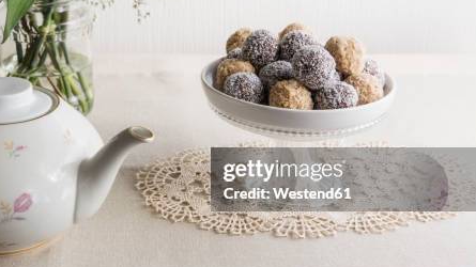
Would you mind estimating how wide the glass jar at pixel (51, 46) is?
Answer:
4.0 inches
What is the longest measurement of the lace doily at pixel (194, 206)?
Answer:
11.4 inches
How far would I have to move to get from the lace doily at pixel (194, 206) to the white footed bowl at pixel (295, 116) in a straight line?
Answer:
5.0 inches
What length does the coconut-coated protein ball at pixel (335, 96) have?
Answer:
1.5 inches
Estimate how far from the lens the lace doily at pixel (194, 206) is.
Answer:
43.0 inches
